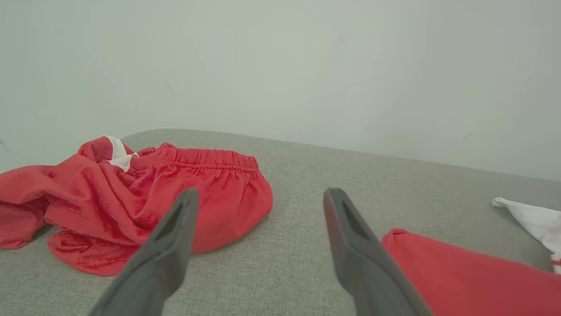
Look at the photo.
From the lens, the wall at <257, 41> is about 58.1 centimeters away.
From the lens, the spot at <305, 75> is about 59.6 centimeters away.
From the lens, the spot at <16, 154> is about 73.3 centimeters away.
